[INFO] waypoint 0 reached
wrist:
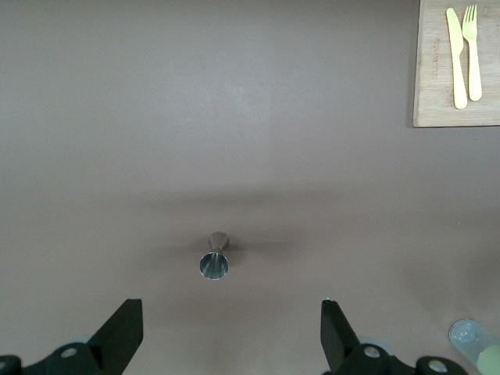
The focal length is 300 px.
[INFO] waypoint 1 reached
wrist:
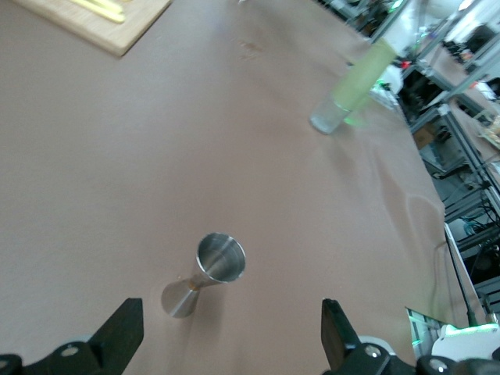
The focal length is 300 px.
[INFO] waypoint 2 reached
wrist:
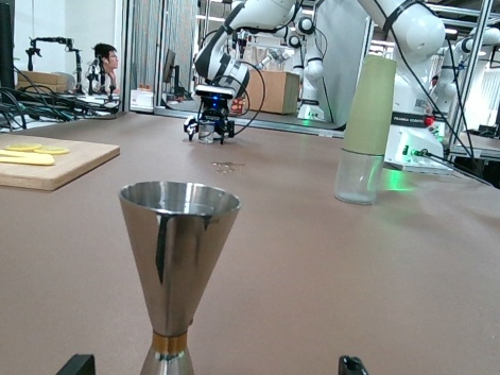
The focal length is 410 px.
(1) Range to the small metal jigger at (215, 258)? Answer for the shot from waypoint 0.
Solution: I'd estimate 19.4 inches.
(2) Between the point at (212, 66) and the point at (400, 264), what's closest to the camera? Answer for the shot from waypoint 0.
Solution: Closer: the point at (212, 66)
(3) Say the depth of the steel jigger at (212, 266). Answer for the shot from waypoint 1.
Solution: 11.4 inches from the camera.
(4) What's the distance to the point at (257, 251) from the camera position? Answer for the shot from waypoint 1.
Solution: I'd say 17.2 inches.
